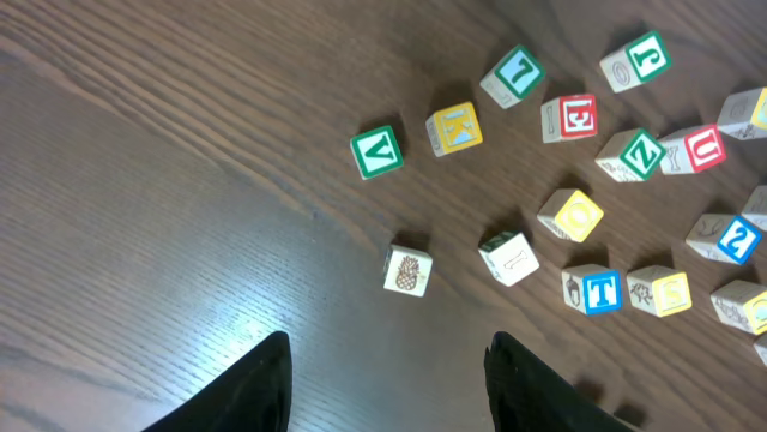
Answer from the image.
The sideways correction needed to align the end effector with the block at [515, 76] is 9.4 cm right.
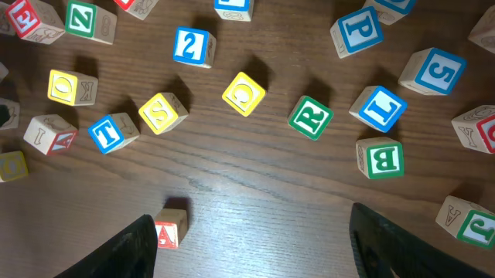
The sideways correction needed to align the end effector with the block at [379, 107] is 11.3 cm right.
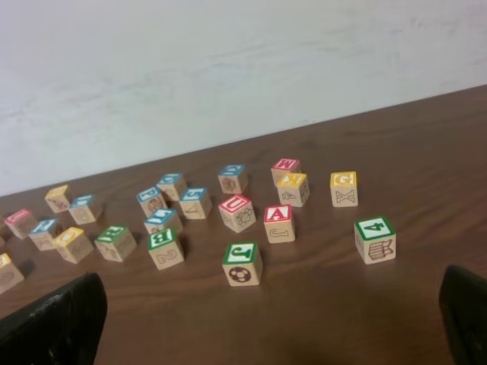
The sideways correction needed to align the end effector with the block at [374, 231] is 9.9 cm right.
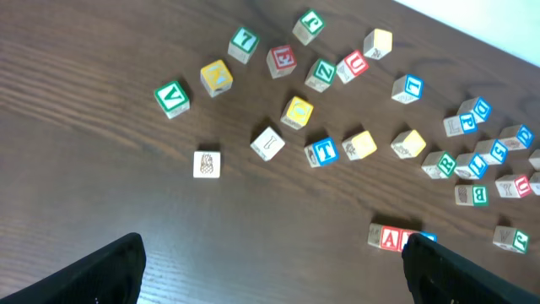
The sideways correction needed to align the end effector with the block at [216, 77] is 6.8 cm left.
